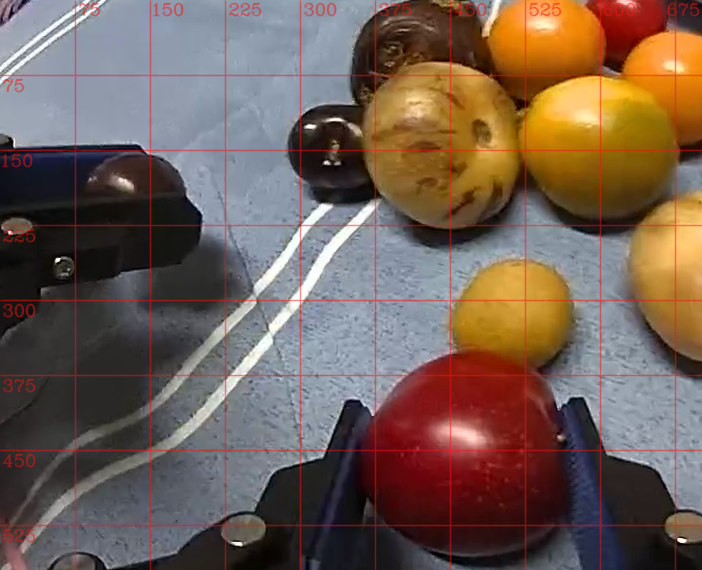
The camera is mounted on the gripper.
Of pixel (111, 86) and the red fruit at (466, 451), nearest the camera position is the red fruit at (466, 451).
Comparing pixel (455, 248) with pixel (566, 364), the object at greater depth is pixel (455, 248).
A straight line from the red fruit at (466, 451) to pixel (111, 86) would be 26.5 cm long.
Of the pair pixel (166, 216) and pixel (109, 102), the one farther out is pixel (109, 102).
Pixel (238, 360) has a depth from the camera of 15.7 cm.
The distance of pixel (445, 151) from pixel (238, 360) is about 7.6 cm.
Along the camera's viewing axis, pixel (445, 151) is 13.8 cm out.
